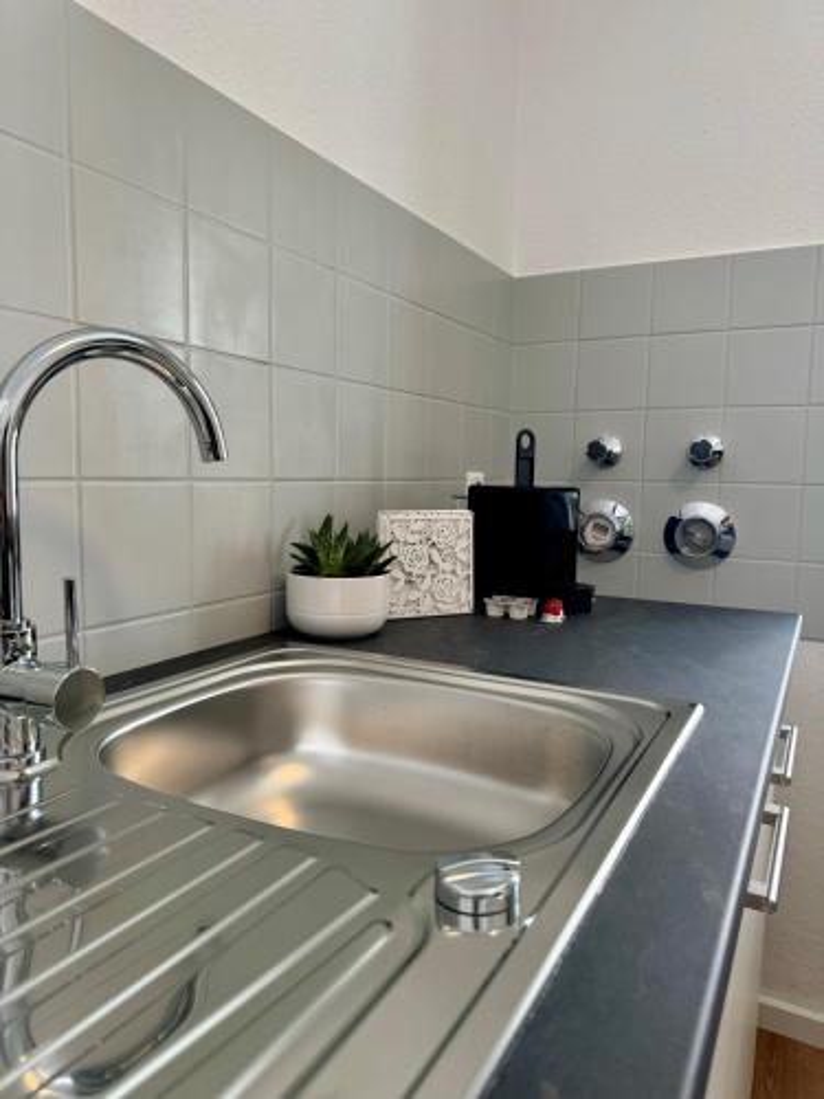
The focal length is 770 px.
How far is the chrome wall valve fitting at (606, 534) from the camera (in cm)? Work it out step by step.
Endpoints: (606, 499), (606, 561)
True span ≈ 12.8 cm
Span in the image = 561 - 499 = 62 px
Depth = focal length × true span / span in the image = 770 × 12.8 / 62 = 159.0 cm
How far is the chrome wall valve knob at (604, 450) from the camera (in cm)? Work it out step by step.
Endpoints: (585, 452), (623, 452)
True span ≈ 7.8 cm
Span in the image = 623 - 585 = 38 px
Depth = focal length × true span / span in the image = 770 × 7.8 / 38 = 158.1 cm
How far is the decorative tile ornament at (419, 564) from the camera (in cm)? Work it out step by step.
Endpoints: (424, 509), (424, 618)
True span ≈ 16.6 cm
Span in the image = 618 - 509 = 109 px
Depth = focal length × true span / span in the image = 770 × 16.6 / 109 = 117.3 cm
